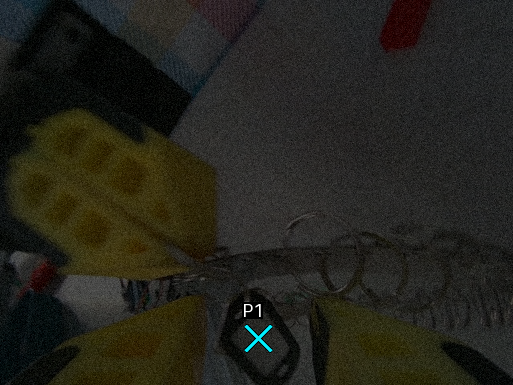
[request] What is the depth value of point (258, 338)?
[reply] 10.0 cm
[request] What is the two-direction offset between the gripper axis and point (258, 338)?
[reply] right by 0.0 cm, down by 1.3 cm
